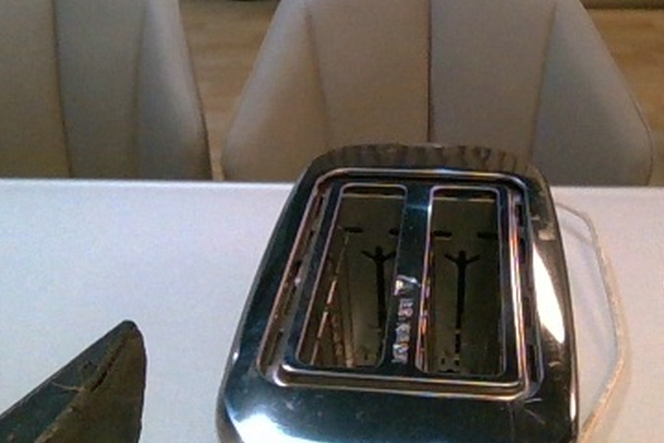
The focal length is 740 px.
* **the toaster at pixel [399, 392] distance (gripper tips) (centimetres):** 20.8
